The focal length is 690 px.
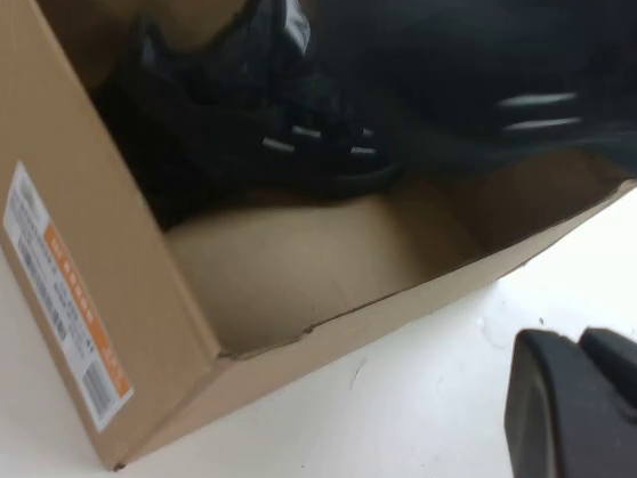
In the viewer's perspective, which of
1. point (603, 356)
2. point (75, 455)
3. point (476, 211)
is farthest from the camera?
point (476, 211)

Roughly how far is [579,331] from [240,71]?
31.4 centimetres

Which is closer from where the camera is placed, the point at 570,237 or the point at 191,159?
the point at 191,159

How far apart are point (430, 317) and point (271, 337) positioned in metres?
0.123

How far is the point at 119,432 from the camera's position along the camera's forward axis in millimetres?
261

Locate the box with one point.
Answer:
[72,283]

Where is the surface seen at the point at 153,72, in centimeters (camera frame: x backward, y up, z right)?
(-32.1, 7.7, -7.6)

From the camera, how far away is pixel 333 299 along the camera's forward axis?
39.8cm

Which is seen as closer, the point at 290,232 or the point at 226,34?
the point at 226,34

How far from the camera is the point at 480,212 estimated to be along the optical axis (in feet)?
1.558

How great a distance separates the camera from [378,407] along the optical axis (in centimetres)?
38.9

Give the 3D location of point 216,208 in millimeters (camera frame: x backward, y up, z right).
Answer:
(-391, 17, -58)

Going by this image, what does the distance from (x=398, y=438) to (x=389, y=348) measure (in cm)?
5.3

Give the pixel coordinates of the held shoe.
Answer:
(493,55)

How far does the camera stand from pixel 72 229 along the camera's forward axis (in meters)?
0.232

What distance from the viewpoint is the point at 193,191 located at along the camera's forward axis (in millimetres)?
370

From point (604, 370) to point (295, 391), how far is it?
28.6 cm

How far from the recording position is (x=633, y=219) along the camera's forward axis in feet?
1.989

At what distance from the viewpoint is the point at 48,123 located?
8.75 inches
